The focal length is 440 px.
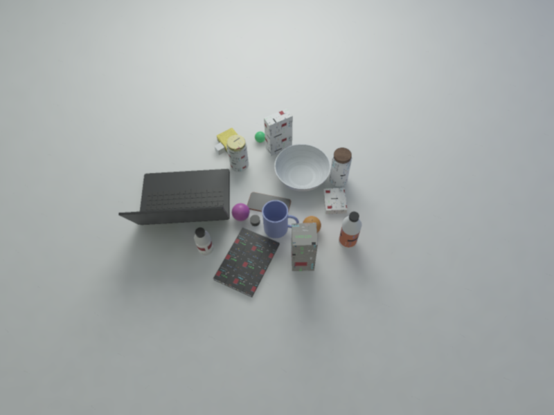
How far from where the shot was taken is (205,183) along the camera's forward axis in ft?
5.062

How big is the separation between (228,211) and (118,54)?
0.967 m

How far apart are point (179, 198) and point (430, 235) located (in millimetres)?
850

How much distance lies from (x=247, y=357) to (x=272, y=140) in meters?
0.730

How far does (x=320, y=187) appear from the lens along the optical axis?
1541 millimetres

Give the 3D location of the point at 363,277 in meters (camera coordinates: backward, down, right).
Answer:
(-1.363, 0.219, 0.268)

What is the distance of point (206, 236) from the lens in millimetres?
1338

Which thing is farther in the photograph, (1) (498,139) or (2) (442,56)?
(2) (442,56)

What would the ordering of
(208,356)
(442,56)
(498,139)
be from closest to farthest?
(208,356)
(498,139)
(442,56)

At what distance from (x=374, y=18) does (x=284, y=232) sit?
1197 mm

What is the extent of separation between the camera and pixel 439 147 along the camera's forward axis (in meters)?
1.622

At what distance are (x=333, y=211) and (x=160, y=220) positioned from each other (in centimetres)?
56.9

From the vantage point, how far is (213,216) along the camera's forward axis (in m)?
1.407

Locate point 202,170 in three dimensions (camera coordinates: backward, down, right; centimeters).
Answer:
(-157.3, -13.3, -26.7)

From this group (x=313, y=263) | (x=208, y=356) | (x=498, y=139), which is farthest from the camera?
(x=498, y=139)

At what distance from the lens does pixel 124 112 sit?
174.2cm

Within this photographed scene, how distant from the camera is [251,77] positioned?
183.2 cm

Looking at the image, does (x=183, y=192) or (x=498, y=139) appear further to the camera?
(x=498, y=139)

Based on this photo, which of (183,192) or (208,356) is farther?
(183,192)

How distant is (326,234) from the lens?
1443 mm

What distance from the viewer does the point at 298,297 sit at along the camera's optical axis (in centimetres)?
133.4

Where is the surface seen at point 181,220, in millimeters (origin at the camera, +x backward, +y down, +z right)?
(-1434, 42, -311)

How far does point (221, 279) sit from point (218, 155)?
1.622ft
